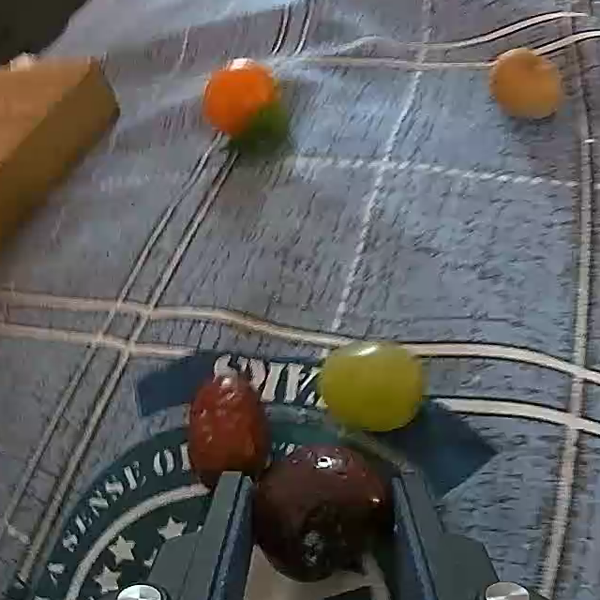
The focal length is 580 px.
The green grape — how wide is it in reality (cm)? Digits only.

2.6

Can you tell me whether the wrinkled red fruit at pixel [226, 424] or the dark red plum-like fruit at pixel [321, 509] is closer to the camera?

dark red plum-like fruit

